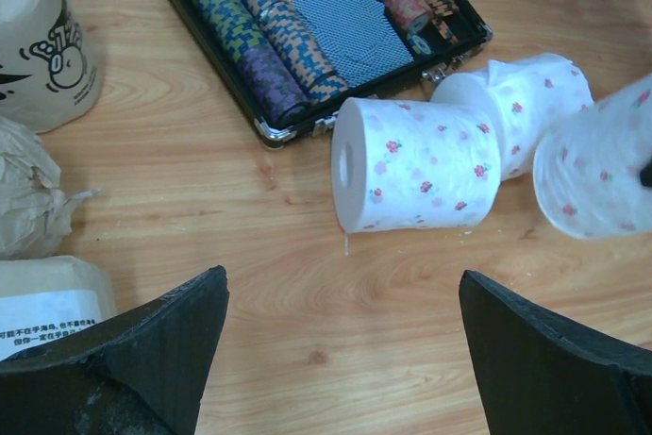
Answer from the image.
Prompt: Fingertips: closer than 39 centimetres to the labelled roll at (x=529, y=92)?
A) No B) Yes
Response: B) Yes

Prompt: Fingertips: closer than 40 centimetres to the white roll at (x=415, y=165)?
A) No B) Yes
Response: B) Yes

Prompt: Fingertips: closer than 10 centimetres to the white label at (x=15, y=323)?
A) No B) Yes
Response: A) No

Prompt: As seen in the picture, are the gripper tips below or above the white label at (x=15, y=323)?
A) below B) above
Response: B) above

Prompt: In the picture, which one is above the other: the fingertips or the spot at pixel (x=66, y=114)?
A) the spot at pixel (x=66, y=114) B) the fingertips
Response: A) the spot at pixel (x=66, y=114)

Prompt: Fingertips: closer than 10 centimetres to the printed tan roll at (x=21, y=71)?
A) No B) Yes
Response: A) No

